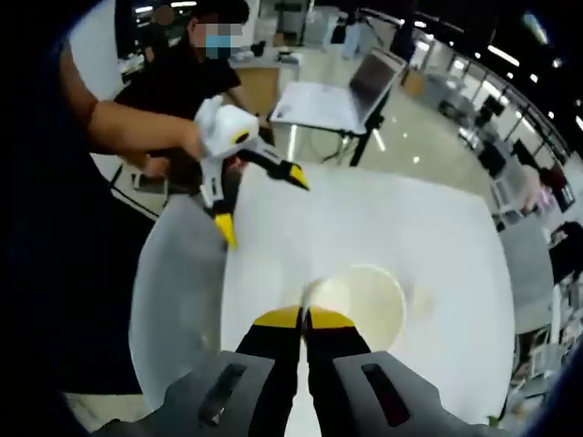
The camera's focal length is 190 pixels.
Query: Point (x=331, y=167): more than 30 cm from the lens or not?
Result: yes
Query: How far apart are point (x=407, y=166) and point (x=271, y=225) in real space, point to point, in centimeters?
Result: 229
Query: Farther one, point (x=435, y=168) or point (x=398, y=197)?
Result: point (x=435, y=168)
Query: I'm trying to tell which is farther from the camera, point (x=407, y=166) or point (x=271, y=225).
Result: point (x=407, y=166)
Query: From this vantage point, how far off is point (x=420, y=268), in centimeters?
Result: 46
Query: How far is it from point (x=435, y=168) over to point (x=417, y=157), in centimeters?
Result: 34
